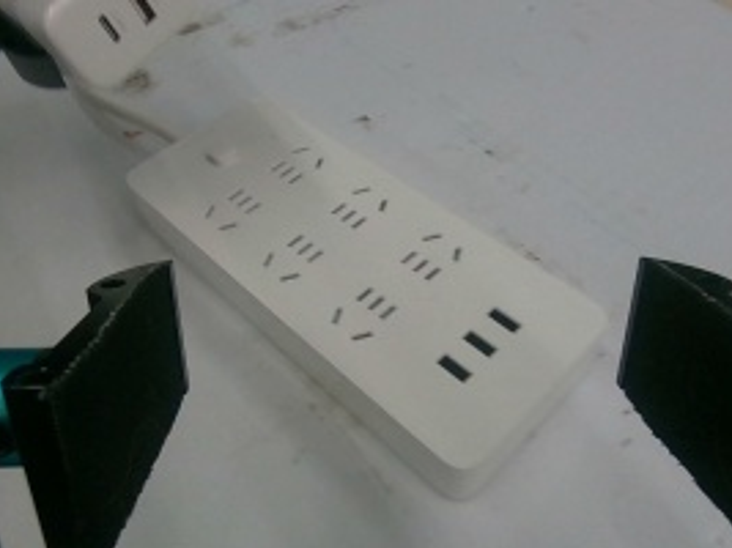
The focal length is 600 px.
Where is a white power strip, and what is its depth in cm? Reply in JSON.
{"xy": [431, 327], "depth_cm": 22.0}
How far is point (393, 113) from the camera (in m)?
0.341
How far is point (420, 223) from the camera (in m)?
0.250
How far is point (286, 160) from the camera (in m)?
0.280
